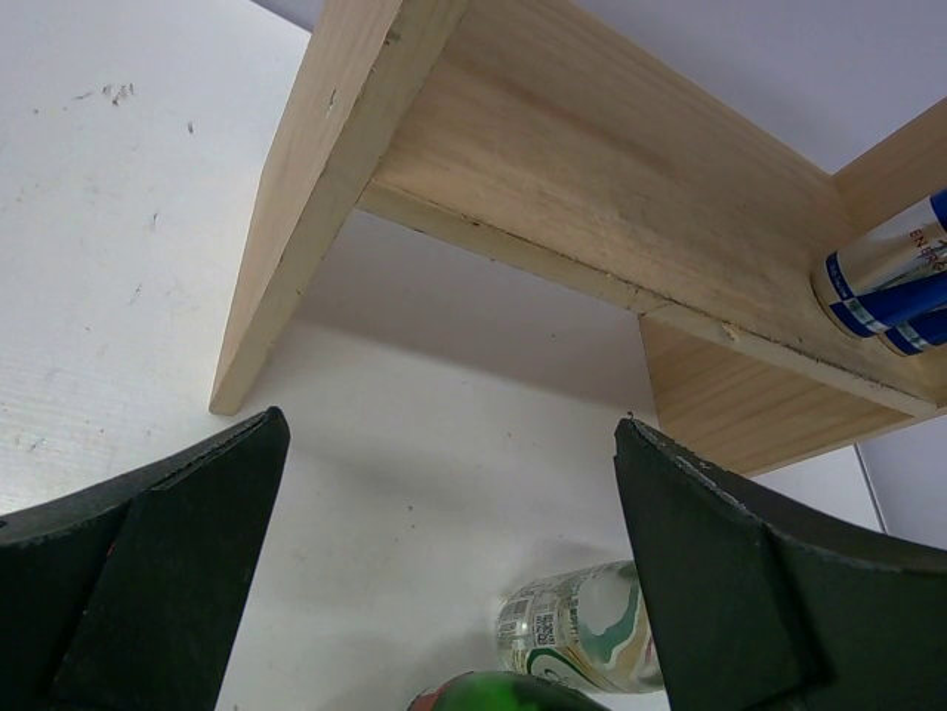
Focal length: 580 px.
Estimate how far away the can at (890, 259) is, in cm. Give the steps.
Physical span ≈ 5.0 cm
Endpoints: (873, 230), (922, 313)
Apparent span = √((922 - 873)² + (313 - 230)²) = 96 px
Distance = focal length · physical span / apparent span = 580 · 5.0 / 96 = 30.2 cm
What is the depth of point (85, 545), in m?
0.073
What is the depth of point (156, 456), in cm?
31.2
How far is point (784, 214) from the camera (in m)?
0.357
